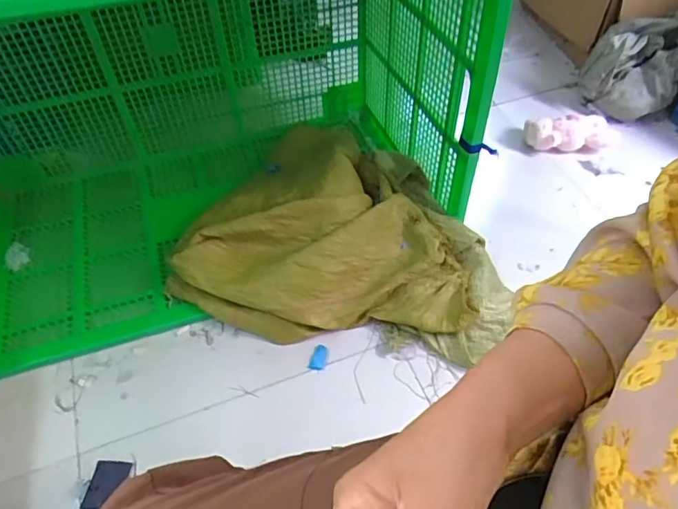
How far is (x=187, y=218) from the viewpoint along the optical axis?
138.4 centimetres

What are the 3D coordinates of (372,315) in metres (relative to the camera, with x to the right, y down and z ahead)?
(0.069, 0.124, 1.043)

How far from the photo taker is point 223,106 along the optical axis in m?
1.35

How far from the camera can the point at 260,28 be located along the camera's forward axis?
124.8 centimetres

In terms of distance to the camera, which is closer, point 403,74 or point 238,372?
point 238,372

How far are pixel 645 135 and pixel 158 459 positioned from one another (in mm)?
1446

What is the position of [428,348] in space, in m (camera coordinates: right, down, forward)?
(0.176, 0.183, 1.007)

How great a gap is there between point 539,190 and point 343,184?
1.762ft

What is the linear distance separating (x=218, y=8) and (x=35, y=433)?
94.7cm

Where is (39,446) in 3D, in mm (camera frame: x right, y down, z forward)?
(-535, 342, 931)

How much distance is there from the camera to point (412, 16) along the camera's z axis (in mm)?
1058

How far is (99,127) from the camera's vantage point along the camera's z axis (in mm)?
1274

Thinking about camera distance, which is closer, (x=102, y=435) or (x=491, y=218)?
(x=102, y=435)

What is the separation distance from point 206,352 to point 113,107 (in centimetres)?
65.5

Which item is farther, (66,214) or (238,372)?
(66,214)

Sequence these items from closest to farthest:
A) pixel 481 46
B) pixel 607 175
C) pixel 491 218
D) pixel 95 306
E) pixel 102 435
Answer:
pixel 481 46
pixel 102 435
pixel 95 306
pixel 491 218
pixel 607 175

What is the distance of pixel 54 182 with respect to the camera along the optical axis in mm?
1345

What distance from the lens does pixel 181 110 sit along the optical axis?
132.4cm

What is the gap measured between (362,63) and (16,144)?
87.4 centimetres

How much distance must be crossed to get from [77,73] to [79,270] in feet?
1.45

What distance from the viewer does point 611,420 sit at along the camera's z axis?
24.3 centimetres

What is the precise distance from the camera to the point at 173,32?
118.6cm

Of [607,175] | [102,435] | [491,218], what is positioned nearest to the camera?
[102,435]
